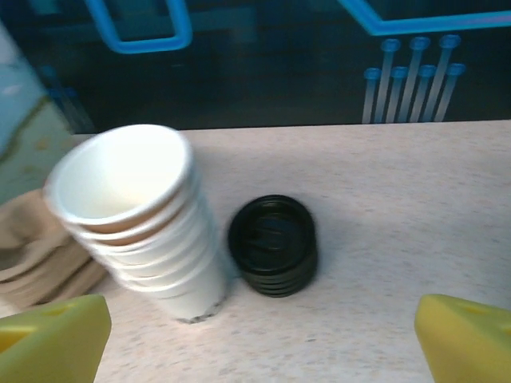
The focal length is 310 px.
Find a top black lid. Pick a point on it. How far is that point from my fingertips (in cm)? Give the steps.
Where the fingertips would meet: pixel (261, 310), depth ~ 9.3 cm
Top black lid: pixel (272, 235), depth ~ 32.0 cm
Forward = object depth - fingertip depth = 32.0 - 9.3 = 22.7 cm
Right of the fingertips ~ 1.5 cm
Down from the fingertips ~ 0.7 cm
Straight-line distance = sqrt(forward**2 + right**2 + down**2) = sqrt(22.7**2 + 1.5**2 + 0.7**2) = 22.8 cm
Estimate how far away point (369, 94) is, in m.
0.475
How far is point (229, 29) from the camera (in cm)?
43.3
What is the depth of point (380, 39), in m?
0.416
